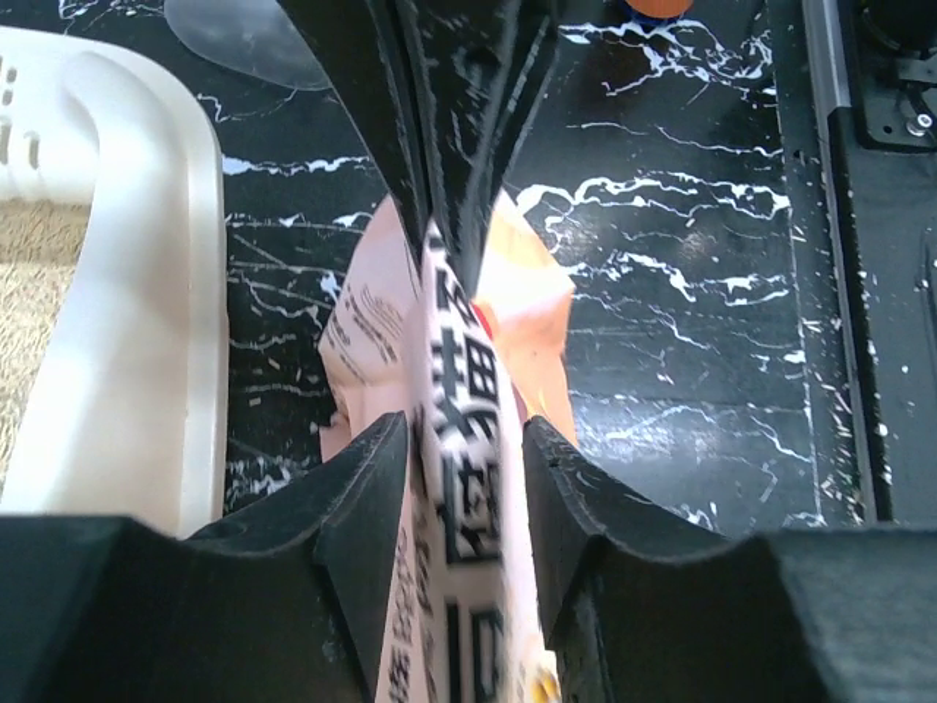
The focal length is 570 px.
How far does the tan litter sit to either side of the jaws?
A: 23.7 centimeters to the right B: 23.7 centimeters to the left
B
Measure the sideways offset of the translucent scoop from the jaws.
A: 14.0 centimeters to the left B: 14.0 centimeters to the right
A
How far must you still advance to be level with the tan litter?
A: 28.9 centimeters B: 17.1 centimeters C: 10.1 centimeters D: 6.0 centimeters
B
